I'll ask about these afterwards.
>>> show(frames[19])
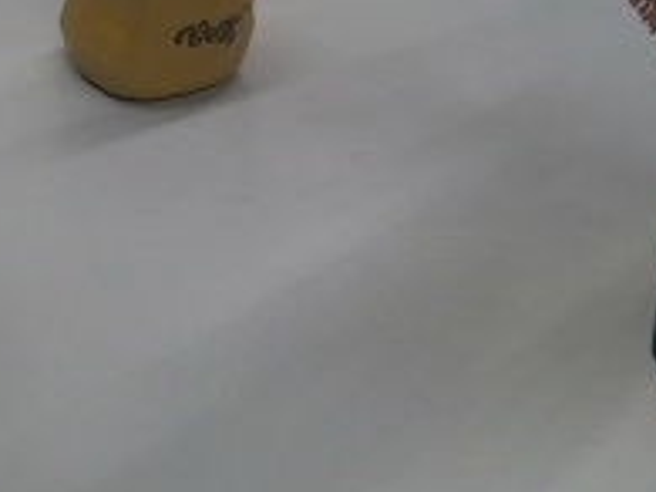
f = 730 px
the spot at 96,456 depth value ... 18.4 cm
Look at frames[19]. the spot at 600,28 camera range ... 49.3 cm
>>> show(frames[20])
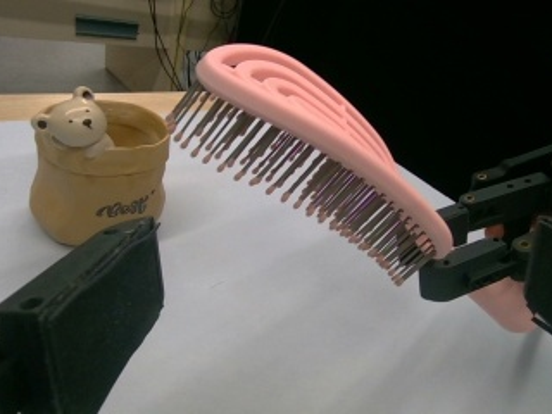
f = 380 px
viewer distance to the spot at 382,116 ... 136.7 cm
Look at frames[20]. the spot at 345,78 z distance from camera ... 144.9 cm
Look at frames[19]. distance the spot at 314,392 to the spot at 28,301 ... 8.9 cm
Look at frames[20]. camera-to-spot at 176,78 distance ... 163.6 cm
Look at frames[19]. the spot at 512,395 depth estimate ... 24.0 cm
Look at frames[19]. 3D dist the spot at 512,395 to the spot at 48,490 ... 14.0 cm
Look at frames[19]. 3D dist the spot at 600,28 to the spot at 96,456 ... 43.5 cm
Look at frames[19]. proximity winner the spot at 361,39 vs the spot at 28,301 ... the spot at 28,301
